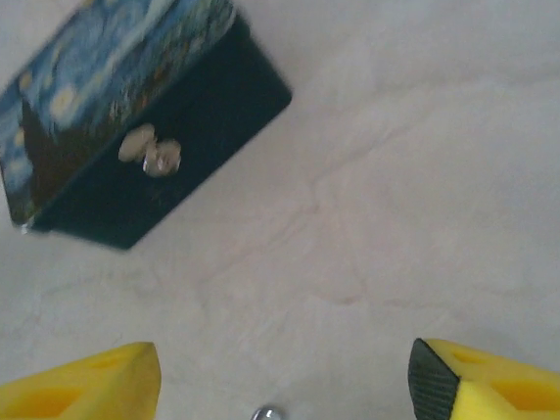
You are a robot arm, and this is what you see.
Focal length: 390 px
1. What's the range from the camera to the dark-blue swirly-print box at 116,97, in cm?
Somewhere near 20.7 centimetres.
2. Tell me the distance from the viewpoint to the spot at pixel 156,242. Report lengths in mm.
Around 264 millimetres.
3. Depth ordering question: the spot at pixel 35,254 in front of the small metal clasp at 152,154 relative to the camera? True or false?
false
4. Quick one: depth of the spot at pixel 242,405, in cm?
About 20.1 centimetres from the camera.
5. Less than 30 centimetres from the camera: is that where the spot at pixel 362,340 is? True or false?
true
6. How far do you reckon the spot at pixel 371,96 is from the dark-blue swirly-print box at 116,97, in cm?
It's about 14.3 centimetres.
